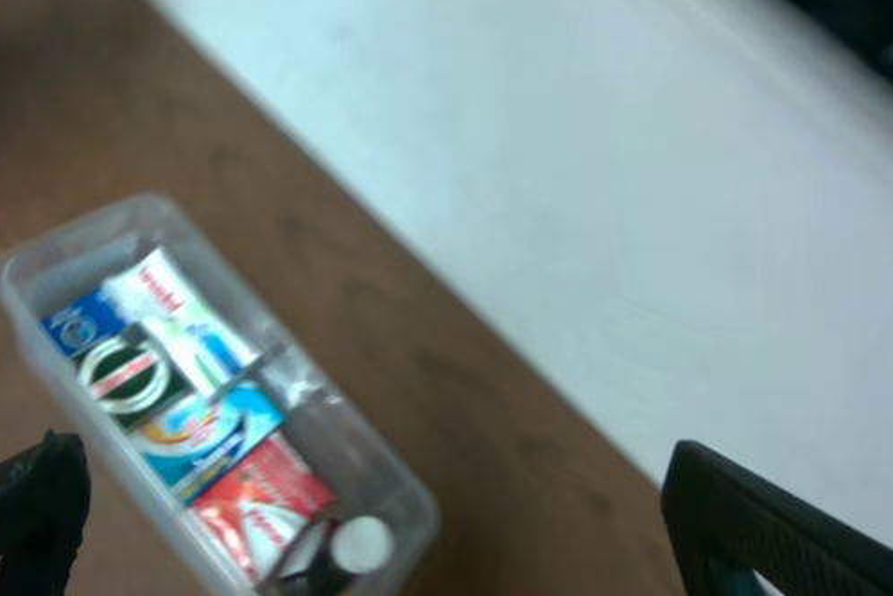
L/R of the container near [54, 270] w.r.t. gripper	left
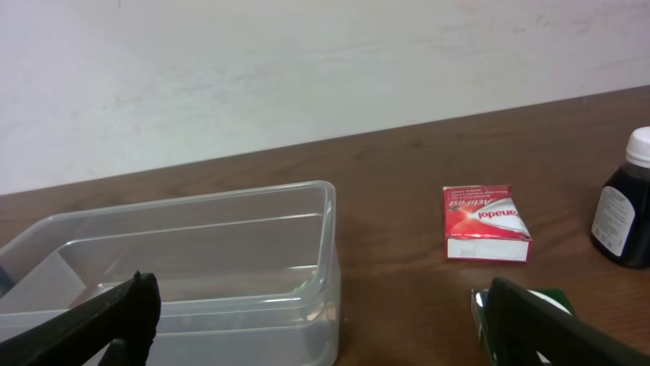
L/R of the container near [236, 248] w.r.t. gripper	left
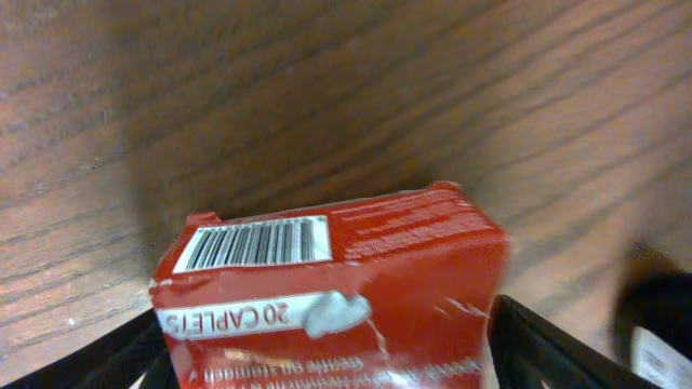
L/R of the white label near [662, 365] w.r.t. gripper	right
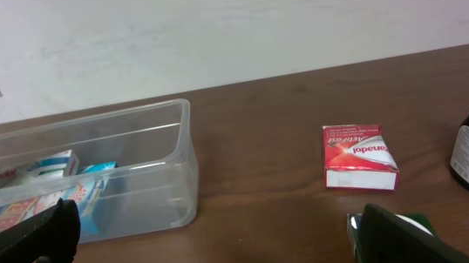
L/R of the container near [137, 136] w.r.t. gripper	left
